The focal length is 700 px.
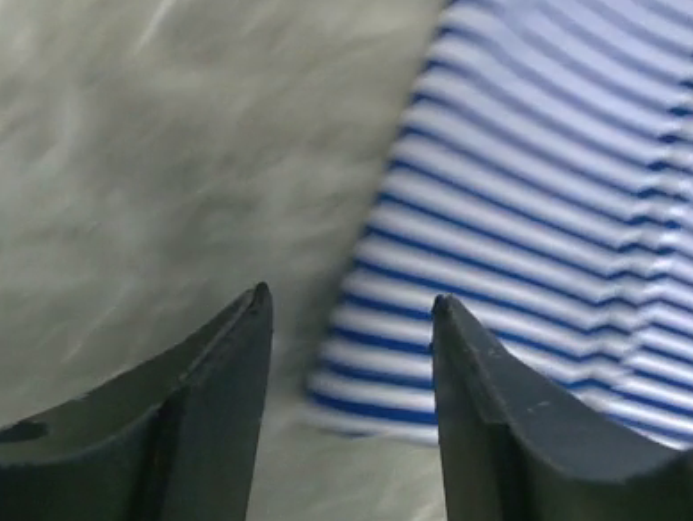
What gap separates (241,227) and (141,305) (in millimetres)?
31

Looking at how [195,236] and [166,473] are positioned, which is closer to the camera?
[166,473]

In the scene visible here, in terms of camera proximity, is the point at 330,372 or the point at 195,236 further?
the point at 330,372

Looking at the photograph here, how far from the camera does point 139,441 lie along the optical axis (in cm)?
7.5

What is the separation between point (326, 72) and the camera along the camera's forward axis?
0.180 metres

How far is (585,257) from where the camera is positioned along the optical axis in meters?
0.236

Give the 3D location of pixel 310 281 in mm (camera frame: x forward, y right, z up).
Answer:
(196, -10, -6)

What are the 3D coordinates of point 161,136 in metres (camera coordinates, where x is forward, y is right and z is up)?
(0.166, -0.044, 0.029)

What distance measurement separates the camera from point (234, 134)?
174 millimetres

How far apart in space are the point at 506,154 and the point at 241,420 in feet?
0.414

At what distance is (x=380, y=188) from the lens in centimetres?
19.7

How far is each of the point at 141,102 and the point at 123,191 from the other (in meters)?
0.021

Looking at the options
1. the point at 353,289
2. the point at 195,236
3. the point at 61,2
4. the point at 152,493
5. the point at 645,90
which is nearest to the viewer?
the point at 152,493

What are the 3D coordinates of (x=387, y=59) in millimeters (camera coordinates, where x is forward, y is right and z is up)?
(186, 11, 54)

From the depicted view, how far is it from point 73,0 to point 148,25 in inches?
0.64

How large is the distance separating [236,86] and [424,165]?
6.0 centimetres

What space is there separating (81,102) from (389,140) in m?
0.081

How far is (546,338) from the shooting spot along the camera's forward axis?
236mm

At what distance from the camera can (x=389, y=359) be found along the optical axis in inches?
8.43

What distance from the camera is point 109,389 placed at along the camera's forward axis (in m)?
0.094

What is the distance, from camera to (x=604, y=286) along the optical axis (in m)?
0.243

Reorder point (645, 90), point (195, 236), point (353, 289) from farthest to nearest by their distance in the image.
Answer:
point (645, 90) > point (353, 289) > point (195, 236)

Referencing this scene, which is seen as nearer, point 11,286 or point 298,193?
point 11,286
